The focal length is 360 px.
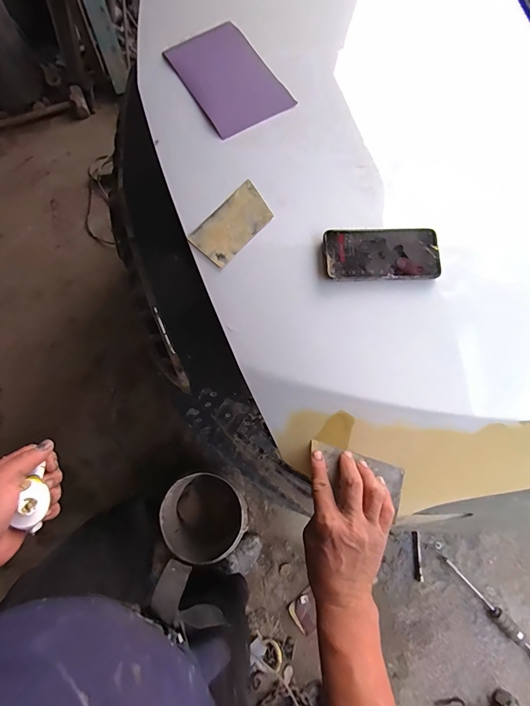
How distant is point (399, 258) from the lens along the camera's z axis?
50.6 centimetres

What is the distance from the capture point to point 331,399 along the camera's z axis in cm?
51.0

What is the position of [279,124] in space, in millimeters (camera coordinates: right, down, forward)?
(23, -364, 570)

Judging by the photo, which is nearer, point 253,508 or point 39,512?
point 39,512

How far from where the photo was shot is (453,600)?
1271mm

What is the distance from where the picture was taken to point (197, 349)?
2.324 ft

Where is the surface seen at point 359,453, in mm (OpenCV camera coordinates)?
(131, 140, 497)

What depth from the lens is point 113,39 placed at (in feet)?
5.963

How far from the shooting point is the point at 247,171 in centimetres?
55.2

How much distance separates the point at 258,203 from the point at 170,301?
293 millimetres

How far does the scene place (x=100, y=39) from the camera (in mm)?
1797

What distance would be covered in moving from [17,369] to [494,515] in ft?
5.724

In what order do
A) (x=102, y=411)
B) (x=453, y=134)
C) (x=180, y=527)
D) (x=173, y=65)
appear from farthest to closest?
(x=102, y=411), (x=180, y=527), (x=453, y=134), (x=173, y=65)

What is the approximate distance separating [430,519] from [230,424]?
416 mm

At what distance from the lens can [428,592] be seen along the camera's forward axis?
128.0 cm

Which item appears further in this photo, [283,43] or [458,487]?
[283,43]

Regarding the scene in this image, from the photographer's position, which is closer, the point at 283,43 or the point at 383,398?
the point at 383,398

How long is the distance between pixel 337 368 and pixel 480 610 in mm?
1329

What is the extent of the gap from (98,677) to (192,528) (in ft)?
3.297

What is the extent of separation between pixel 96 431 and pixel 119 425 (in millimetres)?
98

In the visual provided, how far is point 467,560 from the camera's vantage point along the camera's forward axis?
1305 millimetres

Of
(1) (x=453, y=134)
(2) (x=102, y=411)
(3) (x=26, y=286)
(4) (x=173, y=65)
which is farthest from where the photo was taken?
(3) (x=26, y=286)

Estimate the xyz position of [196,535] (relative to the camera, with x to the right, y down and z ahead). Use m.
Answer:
(-0.224, 0.599, 1.174)
